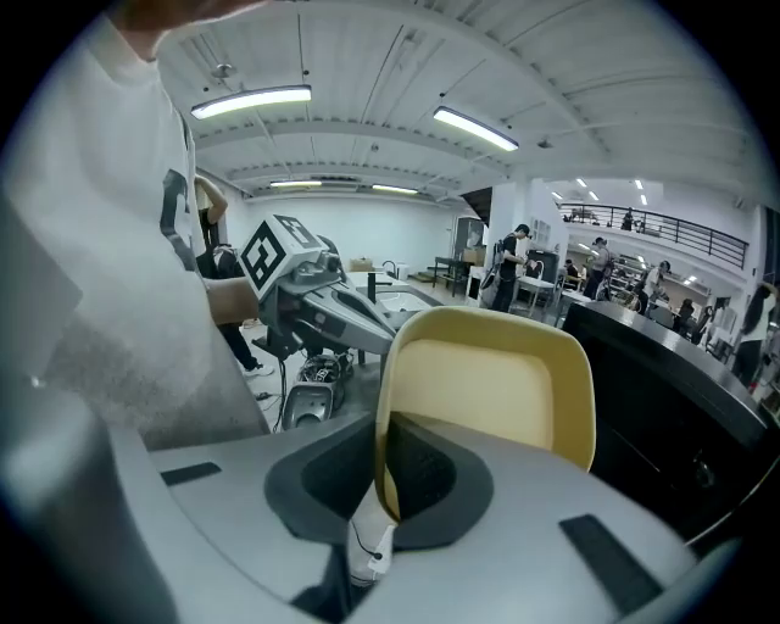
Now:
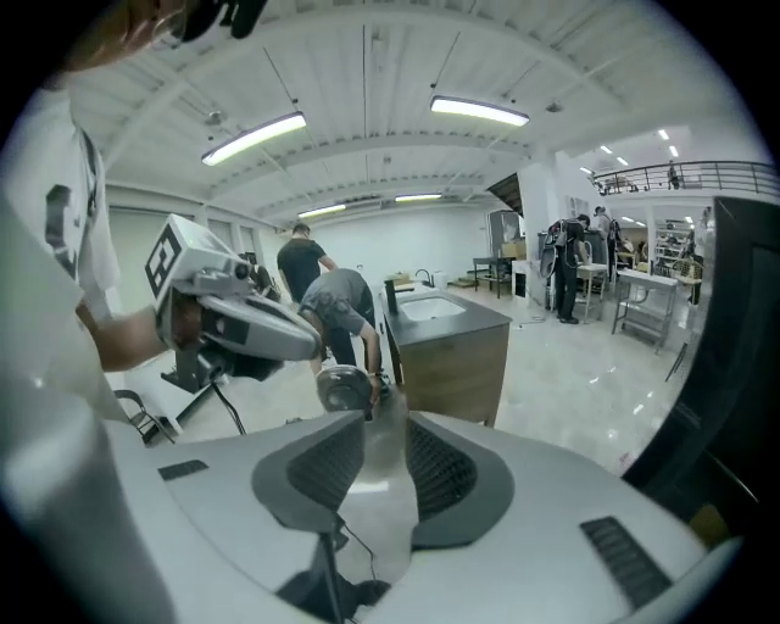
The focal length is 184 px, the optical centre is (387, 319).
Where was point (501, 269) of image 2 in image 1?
[459, 271]
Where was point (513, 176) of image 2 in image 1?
[488, 189]
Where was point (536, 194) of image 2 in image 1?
[505, 210]
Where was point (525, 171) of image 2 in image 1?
[501, 187]
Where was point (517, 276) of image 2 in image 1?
[473, 279]
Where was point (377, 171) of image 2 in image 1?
[361, 156]
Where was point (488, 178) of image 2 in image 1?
[464, 185]
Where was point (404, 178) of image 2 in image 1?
[385, 168]
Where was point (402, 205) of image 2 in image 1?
[377, 192]
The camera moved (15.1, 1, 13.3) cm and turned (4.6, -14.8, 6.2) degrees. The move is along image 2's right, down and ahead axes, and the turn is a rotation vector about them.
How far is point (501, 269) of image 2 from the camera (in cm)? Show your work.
In image 1: (459, 271)
Lens distortion: too large to triangulate
Depth by eye ≈ 373.9 cm
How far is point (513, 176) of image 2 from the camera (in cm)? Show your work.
In image 1: (488, 189)
Lens distortion: too large to triangulate
Depth by eye ≈ 289.5 cm
